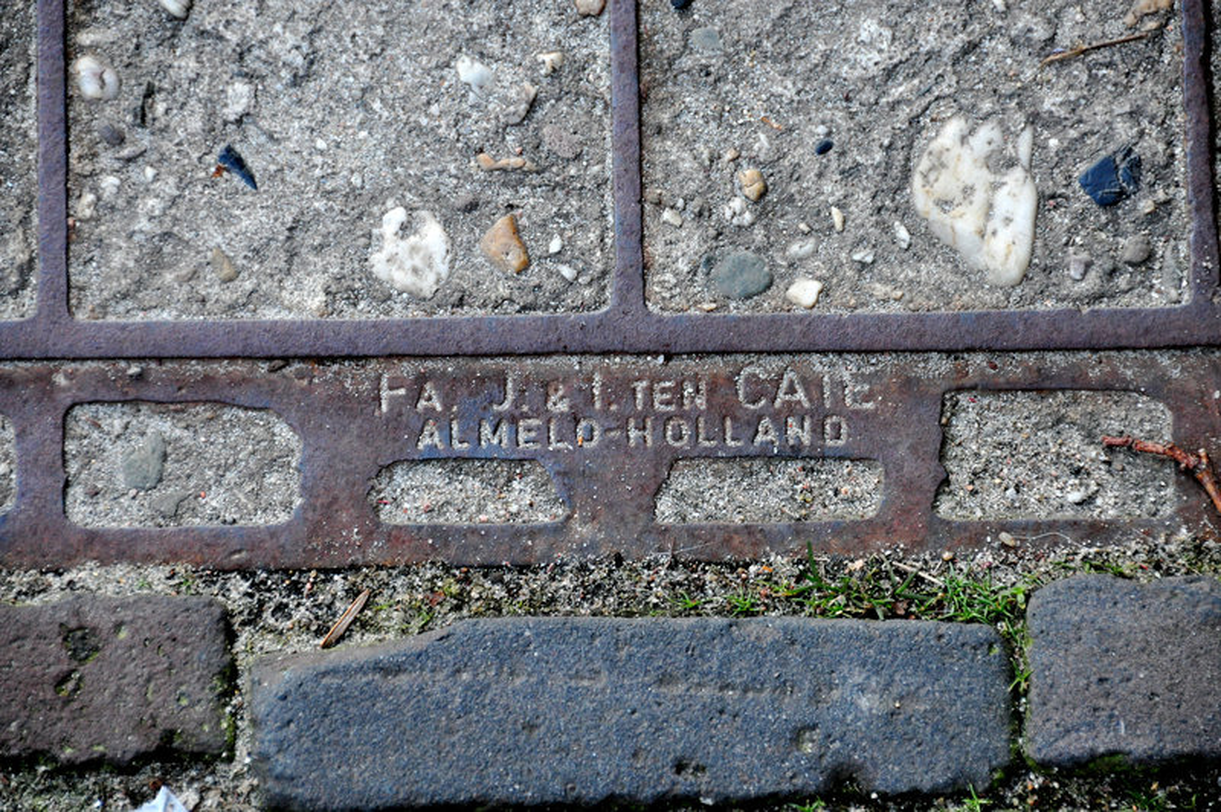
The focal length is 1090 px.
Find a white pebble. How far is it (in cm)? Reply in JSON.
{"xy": [979, 199], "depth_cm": 28.8}
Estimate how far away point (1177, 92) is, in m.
0.288
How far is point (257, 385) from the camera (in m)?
0.287
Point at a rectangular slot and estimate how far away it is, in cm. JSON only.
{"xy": [1053, 455], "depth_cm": 28.8}
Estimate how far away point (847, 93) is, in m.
0.290
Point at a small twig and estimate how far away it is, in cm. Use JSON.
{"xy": [1092, 48], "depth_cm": 28.8}
